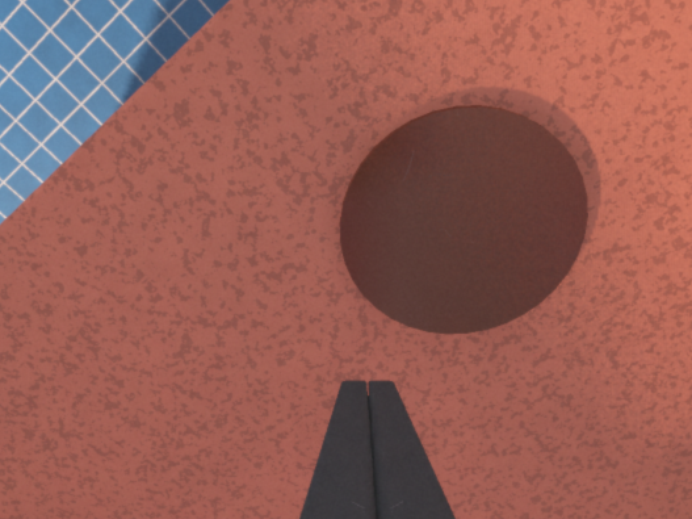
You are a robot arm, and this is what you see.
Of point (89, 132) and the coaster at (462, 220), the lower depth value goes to the coaster at (462, 220).
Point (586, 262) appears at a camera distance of twenty-six centimetres.
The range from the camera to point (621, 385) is twenty-nine centimetres.
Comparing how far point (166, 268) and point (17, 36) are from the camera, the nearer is point (166, 268).
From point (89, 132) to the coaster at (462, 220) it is one hundred one centimetres.
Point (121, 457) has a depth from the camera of thirty centimetres.
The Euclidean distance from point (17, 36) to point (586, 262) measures one hundred eight centimetres.
